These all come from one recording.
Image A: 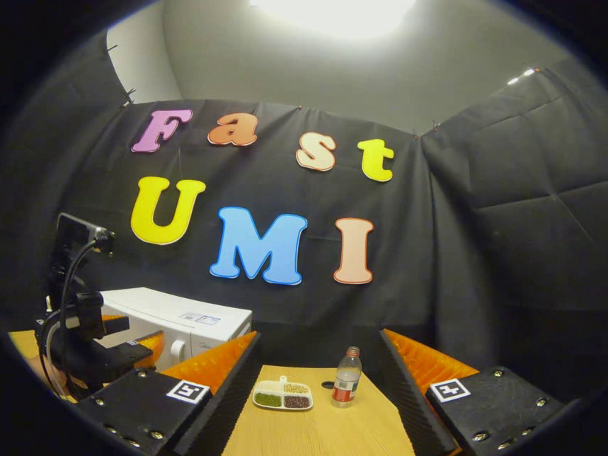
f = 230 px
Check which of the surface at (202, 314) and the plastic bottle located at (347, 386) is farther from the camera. surface at (202, 314)
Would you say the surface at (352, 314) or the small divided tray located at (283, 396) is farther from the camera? surface at (352, 314)
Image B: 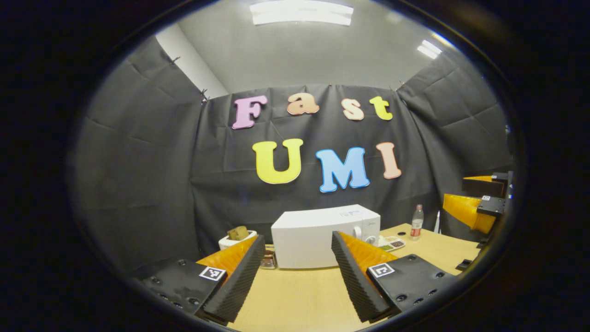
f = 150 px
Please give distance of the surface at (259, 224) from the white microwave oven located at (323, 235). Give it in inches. 20.6
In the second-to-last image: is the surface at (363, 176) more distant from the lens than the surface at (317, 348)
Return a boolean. true
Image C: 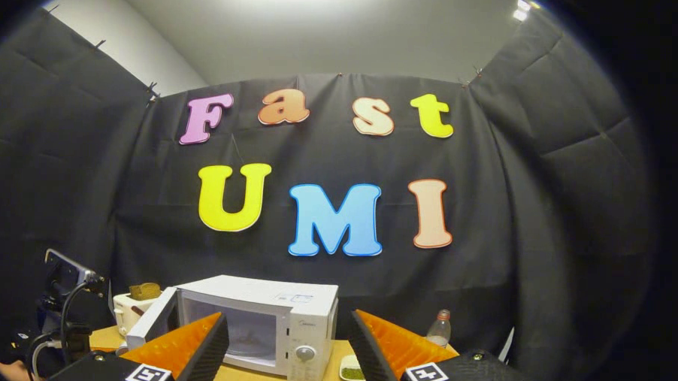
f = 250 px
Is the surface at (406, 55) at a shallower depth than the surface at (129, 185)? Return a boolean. false
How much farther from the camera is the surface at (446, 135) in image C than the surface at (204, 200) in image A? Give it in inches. 5.7
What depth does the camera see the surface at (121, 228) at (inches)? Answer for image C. 29.8
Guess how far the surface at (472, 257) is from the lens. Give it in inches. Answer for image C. 31.9
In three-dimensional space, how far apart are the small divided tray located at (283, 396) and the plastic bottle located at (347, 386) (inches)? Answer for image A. 6.6
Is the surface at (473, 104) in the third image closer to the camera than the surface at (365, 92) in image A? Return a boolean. true
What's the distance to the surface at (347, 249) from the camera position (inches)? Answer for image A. 34.0
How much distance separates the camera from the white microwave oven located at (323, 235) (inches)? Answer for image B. 20.0
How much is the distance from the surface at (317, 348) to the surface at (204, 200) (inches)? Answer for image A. 31.4
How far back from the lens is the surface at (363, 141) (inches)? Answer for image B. 40.9
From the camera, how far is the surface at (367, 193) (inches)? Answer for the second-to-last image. 36.5
